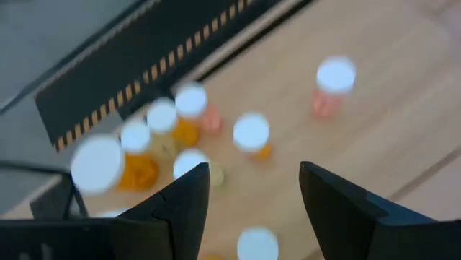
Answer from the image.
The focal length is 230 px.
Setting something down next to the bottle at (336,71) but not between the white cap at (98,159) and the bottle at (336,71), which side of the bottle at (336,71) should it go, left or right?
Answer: right
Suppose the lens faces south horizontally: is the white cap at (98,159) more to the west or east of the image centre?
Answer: east
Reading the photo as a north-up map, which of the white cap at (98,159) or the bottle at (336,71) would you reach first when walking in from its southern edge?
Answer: the white cap
